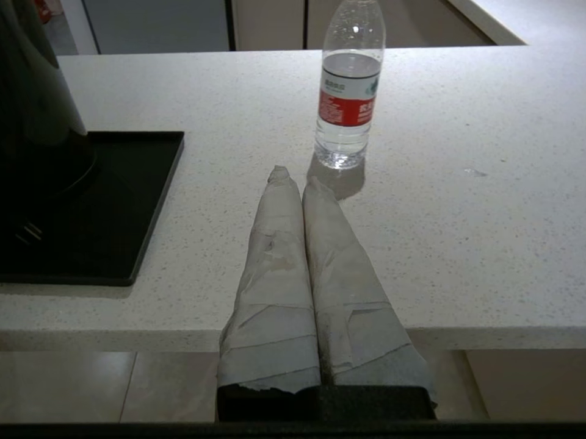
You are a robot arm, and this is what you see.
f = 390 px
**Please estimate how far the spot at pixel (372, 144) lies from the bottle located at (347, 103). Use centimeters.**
10.4 centimeters

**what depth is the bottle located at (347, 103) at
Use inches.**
16.4 inches

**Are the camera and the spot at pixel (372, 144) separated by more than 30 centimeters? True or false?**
true

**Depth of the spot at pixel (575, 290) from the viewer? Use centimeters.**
35.3 centimeters

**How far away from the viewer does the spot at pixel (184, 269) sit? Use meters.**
0.357 meters

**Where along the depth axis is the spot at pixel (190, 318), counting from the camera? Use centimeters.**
32.2 centimeters

